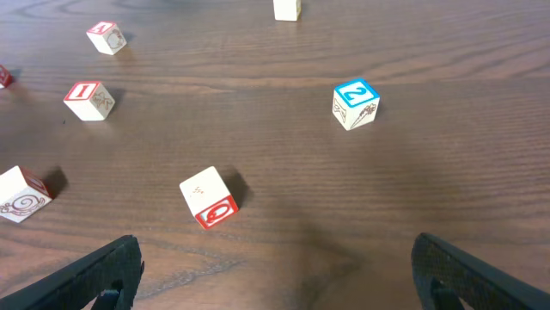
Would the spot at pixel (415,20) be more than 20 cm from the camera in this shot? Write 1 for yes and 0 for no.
1
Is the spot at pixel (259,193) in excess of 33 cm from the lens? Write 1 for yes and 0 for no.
0
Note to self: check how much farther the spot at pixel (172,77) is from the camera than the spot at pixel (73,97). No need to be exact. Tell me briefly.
Something like 5 cm.
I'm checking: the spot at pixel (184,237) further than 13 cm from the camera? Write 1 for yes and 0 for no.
1
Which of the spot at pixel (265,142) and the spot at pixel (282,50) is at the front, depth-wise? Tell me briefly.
It looks like the spot at pixel (265,142) is nearer.
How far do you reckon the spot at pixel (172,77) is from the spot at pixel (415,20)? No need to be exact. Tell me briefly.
31 cm
